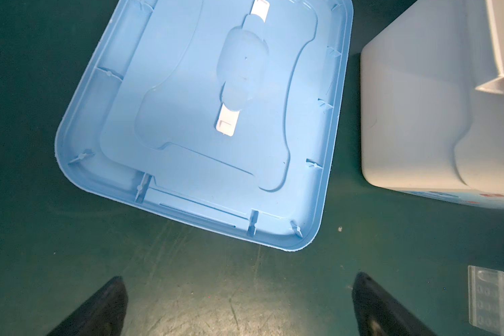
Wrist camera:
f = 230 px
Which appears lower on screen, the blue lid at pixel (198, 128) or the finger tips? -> The finger tips.
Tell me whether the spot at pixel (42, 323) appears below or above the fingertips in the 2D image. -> Below.
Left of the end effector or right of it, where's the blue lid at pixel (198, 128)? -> Left.
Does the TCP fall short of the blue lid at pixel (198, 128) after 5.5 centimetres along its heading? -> Yes.
